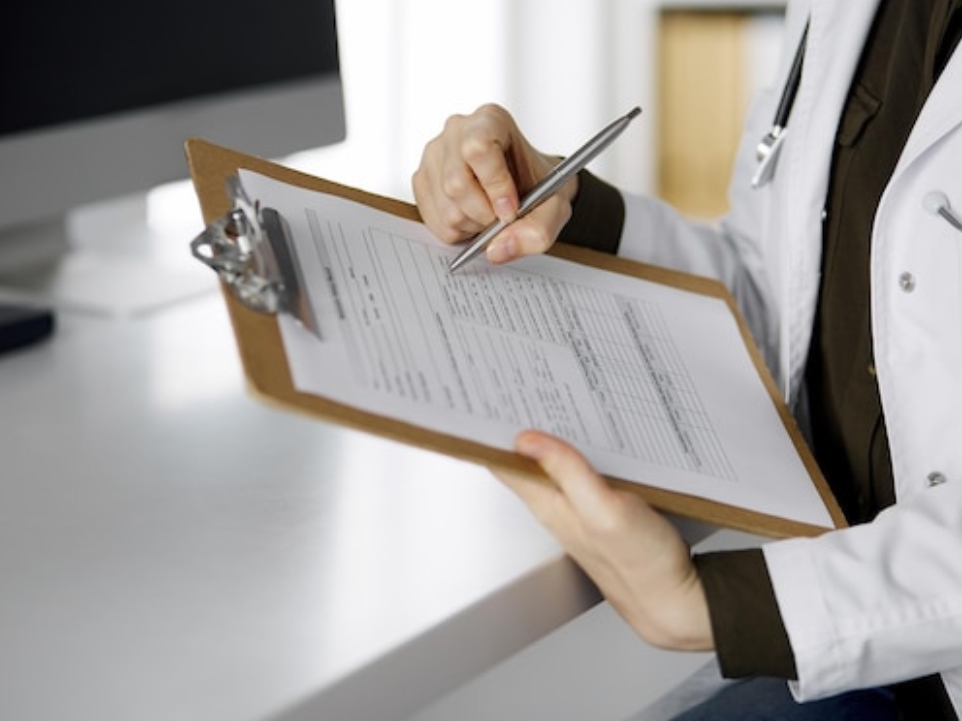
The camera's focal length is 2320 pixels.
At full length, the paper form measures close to 11.7 inches.
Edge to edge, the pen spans 0.3 inches.
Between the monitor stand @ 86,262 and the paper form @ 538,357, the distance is 24.1 inches.
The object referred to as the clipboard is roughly 11.6 inches long.
